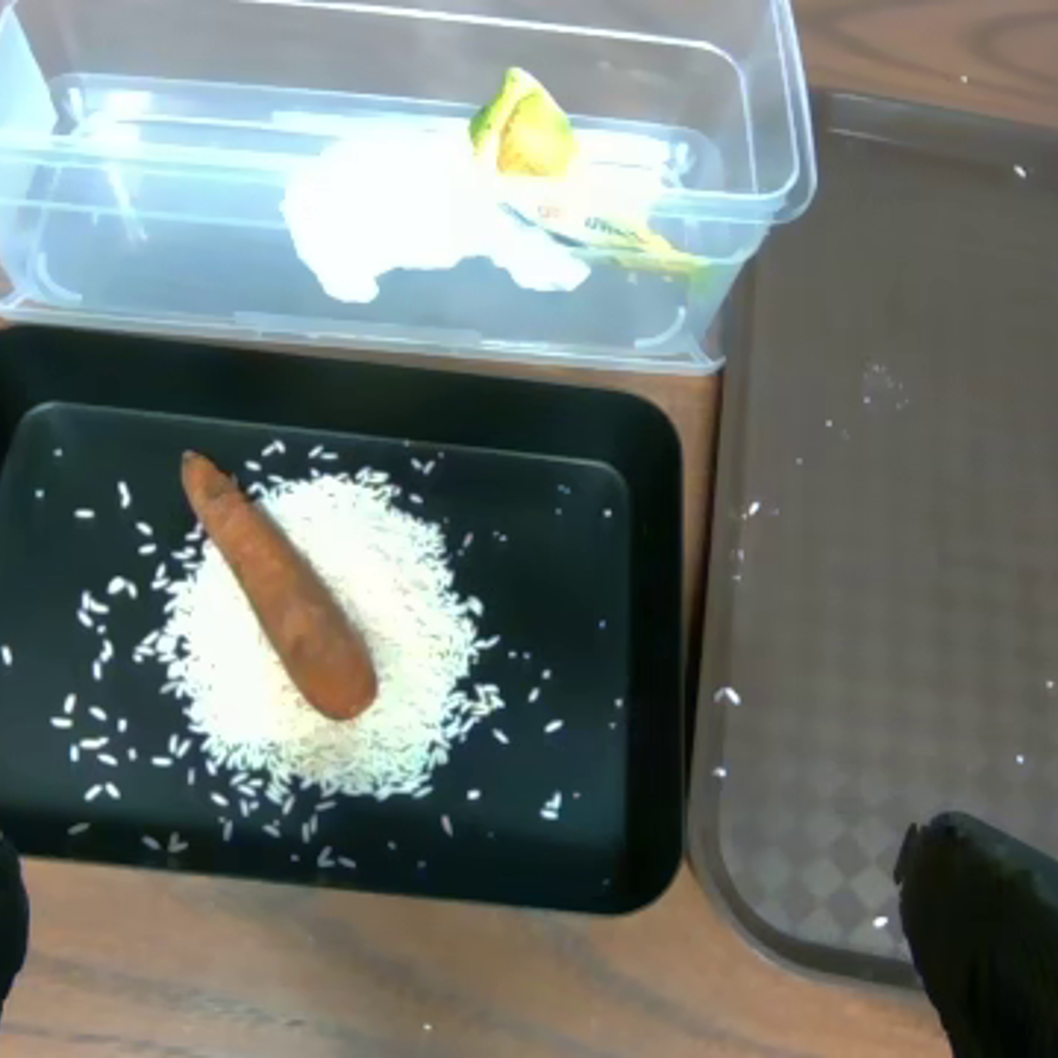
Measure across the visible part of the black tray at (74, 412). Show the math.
Real size ≈ 19.1 cm
Edge pixels: (238, 873), (291, 356)
Size in pixels = √((291 - 238)² + (873 - 356)²) = 520 px
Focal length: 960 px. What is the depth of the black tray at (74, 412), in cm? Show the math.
Depth = focal length × real size / size in pixels = 960 × 19.1 / 520 = 35.3 cm
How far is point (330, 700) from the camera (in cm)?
31.6
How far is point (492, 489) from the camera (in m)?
0.39
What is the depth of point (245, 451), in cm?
38.4
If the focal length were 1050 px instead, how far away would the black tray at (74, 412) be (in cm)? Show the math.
Depth = focal length × real size / size in pixels = 1050 × 19.1 / 520 = 38.6 cm
